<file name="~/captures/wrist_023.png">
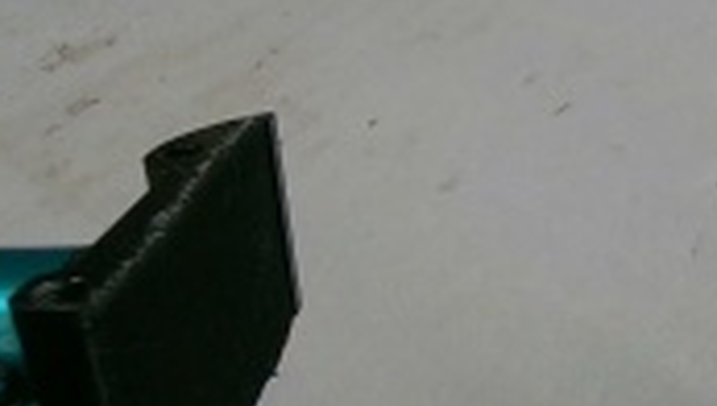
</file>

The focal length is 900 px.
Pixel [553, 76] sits 21.0 centimeters from the camera.
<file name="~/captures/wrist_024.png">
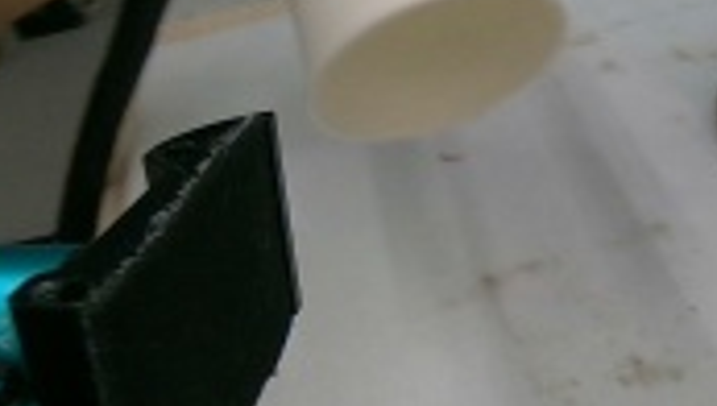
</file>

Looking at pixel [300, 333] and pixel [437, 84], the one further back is pixel [300, 333].
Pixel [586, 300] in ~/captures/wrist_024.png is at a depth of 31.3 centimeters.
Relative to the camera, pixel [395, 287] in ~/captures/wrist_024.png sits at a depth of 34.6 centimeters.
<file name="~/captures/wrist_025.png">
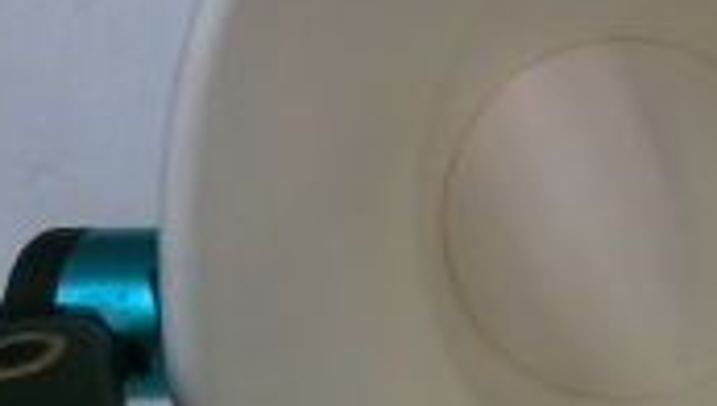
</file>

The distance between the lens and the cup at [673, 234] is 10.5 centimeters.
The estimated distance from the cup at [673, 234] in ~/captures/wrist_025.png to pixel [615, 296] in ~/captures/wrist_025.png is 1.0 centimeters.
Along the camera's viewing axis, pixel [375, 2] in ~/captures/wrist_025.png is 8.5 centimeters out.
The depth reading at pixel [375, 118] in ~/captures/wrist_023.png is 21.7 centimeters.
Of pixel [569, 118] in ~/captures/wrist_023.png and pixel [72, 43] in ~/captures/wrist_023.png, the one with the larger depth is pixel [72, 43] in ~/captures/wrist_023.png.
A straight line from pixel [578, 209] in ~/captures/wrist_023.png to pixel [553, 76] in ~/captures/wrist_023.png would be 4.7 centimeters long.
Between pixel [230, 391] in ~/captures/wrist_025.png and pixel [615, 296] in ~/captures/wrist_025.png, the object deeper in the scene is pixel [615, 296] in ~/captures/wrist_025.png.
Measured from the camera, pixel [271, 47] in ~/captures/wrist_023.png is 25.2 centimeters away.
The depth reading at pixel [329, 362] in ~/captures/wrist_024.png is 32.2 centimeters.
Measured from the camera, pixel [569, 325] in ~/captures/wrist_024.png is 30.5 centimeters away.
